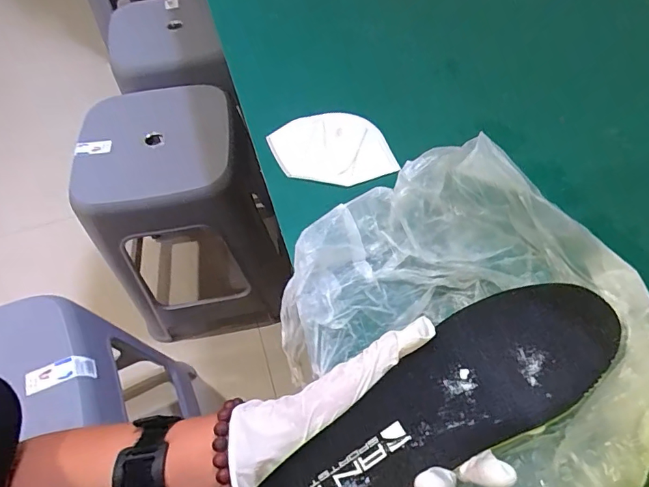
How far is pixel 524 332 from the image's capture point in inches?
12.06

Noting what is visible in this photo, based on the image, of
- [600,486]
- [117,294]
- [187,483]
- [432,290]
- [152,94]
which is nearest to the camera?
[600,486]

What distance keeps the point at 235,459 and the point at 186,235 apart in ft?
3.529

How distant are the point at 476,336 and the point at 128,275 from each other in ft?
2.613

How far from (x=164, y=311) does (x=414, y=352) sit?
2.784 ft

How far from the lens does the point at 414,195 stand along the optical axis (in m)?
0.381

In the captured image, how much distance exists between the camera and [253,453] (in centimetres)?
29.0

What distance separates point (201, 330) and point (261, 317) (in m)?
0.156

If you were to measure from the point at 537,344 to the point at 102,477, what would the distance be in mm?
317

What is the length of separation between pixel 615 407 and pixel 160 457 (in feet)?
1.018

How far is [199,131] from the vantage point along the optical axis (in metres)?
1.115

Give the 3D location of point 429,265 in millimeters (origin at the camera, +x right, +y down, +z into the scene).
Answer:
(91, 19, 382)

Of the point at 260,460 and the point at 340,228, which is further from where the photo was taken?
the point at 340,228

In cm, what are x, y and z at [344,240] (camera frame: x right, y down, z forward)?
(1.8, -0.2, 37.9)

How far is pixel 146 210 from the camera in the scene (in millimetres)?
827

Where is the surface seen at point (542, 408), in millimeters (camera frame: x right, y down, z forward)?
(142, 108, 279)

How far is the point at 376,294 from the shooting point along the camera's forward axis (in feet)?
1.204

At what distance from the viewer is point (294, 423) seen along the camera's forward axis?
0.936ft

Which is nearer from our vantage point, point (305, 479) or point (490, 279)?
point (305, 479)

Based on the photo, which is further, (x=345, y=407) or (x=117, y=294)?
(x=117, y=294)

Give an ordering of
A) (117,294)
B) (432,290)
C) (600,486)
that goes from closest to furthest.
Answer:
1. (600,486)
2. (432,290)
3. (117,294)

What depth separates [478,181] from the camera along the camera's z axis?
0.386 metres

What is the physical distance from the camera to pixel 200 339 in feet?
3.830
